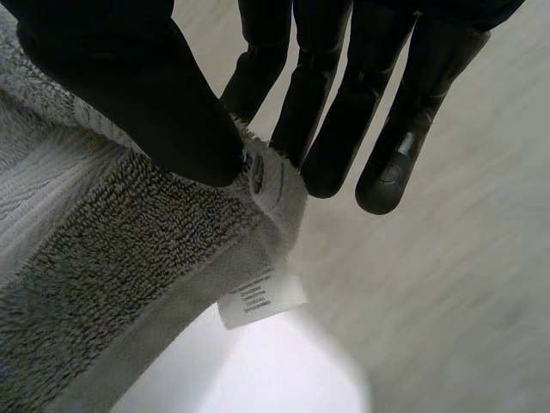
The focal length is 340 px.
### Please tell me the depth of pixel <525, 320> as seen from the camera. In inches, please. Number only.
21

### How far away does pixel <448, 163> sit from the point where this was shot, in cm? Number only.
51

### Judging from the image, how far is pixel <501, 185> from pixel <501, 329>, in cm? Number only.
23

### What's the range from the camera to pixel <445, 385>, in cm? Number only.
57

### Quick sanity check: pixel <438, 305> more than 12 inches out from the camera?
Yes.

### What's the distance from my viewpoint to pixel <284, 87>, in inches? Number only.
22

